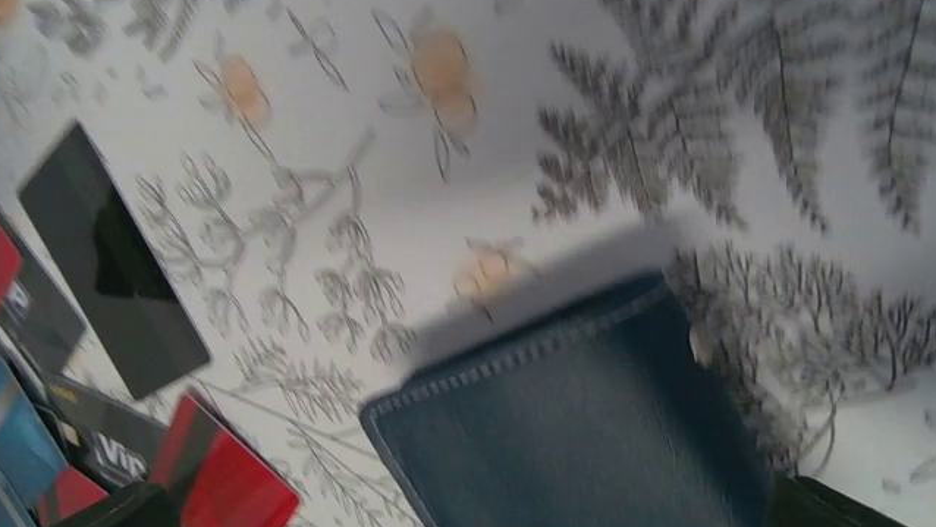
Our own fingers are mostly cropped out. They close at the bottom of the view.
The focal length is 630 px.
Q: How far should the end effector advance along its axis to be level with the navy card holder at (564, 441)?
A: 0.025 m
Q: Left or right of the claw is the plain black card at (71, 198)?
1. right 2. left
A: 2
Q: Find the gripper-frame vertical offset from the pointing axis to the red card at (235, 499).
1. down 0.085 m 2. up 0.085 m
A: 1
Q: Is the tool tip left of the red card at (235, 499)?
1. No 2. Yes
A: 1
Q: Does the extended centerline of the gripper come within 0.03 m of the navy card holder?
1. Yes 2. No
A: 1
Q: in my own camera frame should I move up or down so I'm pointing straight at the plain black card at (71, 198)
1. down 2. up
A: 2
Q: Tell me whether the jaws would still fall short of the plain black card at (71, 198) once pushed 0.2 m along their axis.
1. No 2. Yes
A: 1
